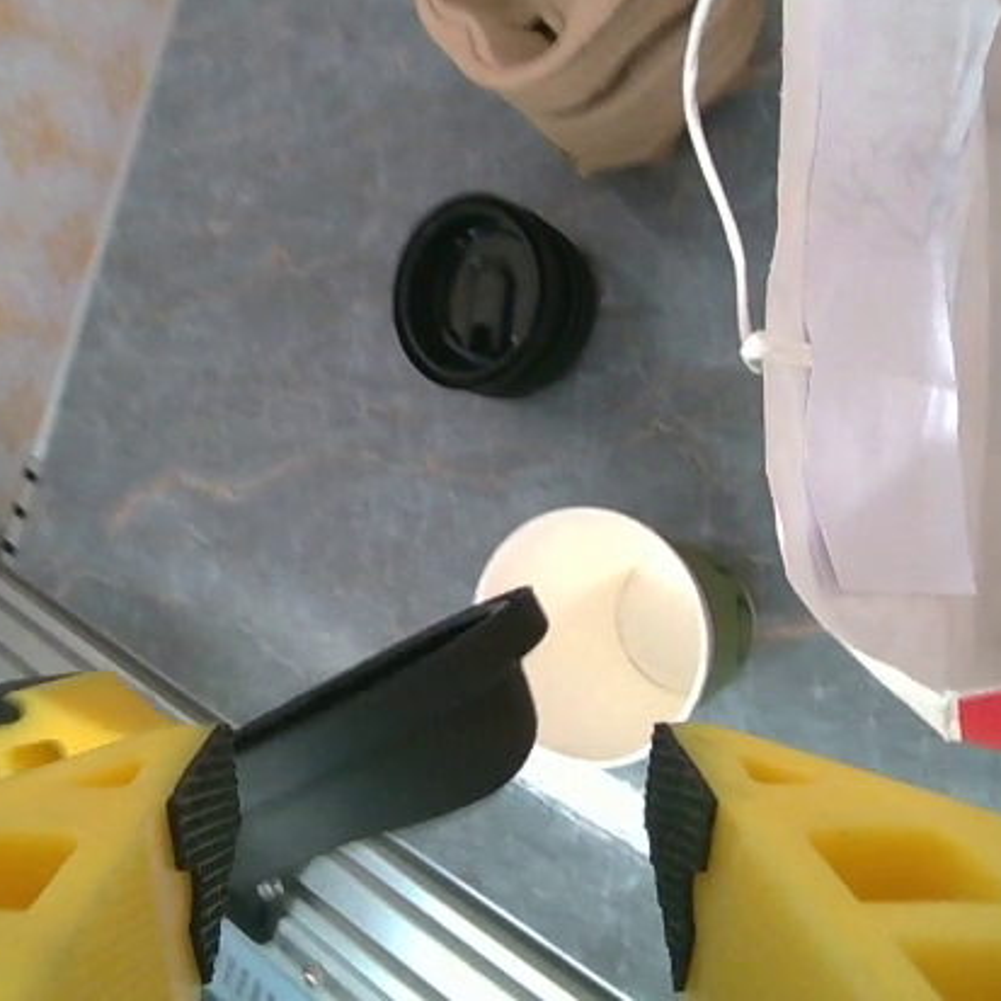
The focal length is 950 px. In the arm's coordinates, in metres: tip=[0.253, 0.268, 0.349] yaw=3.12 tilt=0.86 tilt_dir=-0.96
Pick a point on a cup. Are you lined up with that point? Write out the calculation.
Cup: at (650, 619)
Where the gripper would land if it went straight down: (932, 644)
Offset right in the picture ≈ -0.111 m
Offset up in the picture ≈ 0.010 m
Picture right, in the arm's axes = (cos(yaw), sin(yaw)) = (cos(3.12), sin(3.12)) = (-1.000, 0.022)
Picture up, in the arm's axes = (-sin(yaw), cos(yaw)) = (-0.022, -1.000)
Move = offset right × picture right + offset up × picture up = -0.111 × (-1.000, 0.022) + 0.010 × (-0.022, -1.000) = (0.111, -0.012) m
New position = tip + move = (0.253, 0.268) + (0.111, -0.012) = (0.364, 0.256) m
Distance to move = √(0.111² + (-0.012)²) = 0.112 m
Lined up (within 0.02 m)? 0.112 ≥ 0.02, so no
